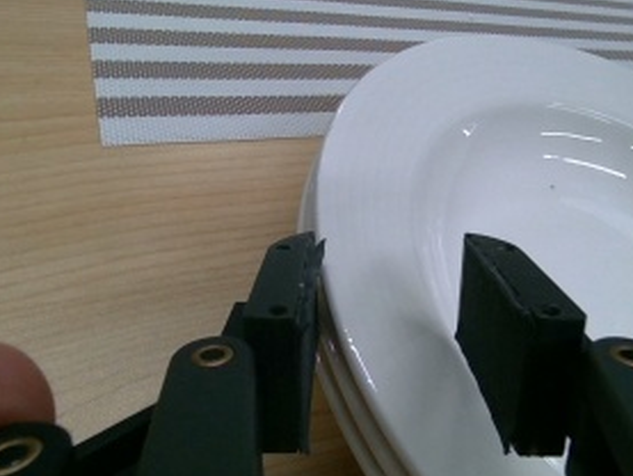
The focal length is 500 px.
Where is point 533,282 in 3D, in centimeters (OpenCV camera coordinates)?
(3.5, 0.7, 7.8)

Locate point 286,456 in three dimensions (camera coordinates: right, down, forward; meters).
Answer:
(-0.008, 0.059, 0.133)

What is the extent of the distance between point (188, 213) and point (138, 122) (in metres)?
0.047

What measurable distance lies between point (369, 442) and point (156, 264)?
0.097 meters

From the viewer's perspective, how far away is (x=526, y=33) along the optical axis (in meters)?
0.319

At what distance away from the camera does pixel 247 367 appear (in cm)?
6.5

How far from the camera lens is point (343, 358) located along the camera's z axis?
0.092 metres

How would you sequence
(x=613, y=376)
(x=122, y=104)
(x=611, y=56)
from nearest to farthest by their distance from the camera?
(x=613, y=376)
(x=122, y=104)
(x=611, y=56)

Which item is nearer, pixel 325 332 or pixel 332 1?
pixel 325 332

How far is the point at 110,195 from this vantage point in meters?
0.170

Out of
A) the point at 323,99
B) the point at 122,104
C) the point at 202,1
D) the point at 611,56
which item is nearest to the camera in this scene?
the point at 122,104

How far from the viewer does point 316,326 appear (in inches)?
3.73

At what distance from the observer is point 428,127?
0.161m

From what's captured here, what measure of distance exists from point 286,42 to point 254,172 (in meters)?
0.090

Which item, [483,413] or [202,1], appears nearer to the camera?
[483,413]

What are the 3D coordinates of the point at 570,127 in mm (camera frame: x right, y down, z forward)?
(102, -45, 194)

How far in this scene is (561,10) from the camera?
35.6 cm

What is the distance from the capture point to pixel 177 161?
186 mm

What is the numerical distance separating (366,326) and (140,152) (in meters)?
0.126

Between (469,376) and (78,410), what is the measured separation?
99mm

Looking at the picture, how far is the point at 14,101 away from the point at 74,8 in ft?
0.211

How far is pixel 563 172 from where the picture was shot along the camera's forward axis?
0.198m

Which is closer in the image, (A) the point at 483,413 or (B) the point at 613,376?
(B) the point at 613,376
